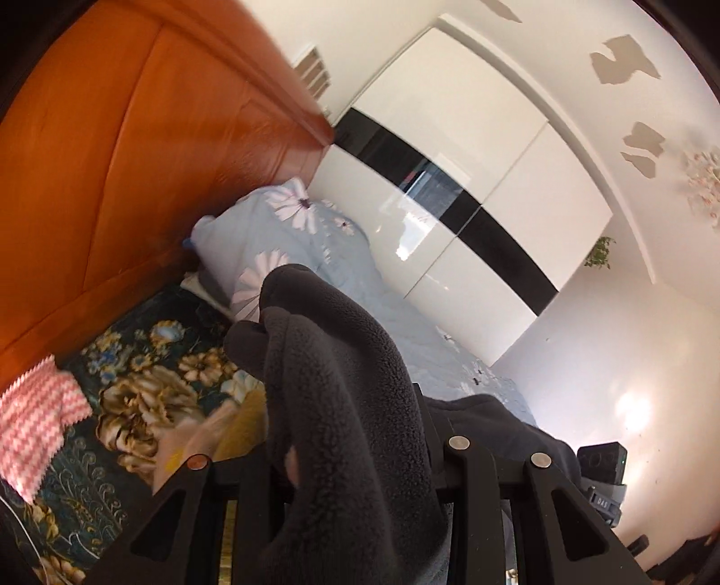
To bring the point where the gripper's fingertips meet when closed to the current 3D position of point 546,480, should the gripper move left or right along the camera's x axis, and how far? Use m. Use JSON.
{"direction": "right", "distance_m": 0.053}

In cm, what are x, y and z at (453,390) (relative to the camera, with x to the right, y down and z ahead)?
(35.5, 29.6, 104.6)

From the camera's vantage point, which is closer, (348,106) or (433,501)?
(433,501)

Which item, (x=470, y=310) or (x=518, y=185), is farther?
(x=470, y=310)

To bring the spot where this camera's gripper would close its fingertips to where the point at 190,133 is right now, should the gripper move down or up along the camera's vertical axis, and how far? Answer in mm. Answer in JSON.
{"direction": "up", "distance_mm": 319}

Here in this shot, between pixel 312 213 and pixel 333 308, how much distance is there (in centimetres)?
65.6

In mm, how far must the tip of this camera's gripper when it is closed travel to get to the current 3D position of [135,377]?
464

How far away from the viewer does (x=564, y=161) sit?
1.429m

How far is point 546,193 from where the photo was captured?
5.132 feet

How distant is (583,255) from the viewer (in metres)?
1.747

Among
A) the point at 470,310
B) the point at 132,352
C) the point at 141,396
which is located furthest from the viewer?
the point at 470,310

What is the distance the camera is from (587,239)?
1.683 metres

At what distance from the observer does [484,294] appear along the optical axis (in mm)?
1931

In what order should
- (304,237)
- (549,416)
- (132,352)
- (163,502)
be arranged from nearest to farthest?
(163,502)
(132,352)
(304,237)
(549,416)

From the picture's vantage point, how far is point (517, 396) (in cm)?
166.3

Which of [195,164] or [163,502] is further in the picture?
[195,164]

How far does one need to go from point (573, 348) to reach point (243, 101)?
3.566 metres

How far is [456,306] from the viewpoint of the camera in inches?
77.64

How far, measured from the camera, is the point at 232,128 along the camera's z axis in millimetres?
401

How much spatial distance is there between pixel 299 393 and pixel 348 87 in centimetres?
170.0

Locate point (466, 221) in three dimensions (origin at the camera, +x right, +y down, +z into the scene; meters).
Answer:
(0.684, -0.646, 1.697)

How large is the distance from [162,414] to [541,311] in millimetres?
2453

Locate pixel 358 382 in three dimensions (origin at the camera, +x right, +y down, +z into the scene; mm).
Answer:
(-2, 22, 91)

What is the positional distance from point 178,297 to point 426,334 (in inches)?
46.25

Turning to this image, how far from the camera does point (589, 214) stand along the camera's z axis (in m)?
1.590

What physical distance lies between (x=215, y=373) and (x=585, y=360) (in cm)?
332.9

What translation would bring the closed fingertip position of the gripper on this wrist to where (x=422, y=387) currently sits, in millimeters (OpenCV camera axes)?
(193, 201, 767)
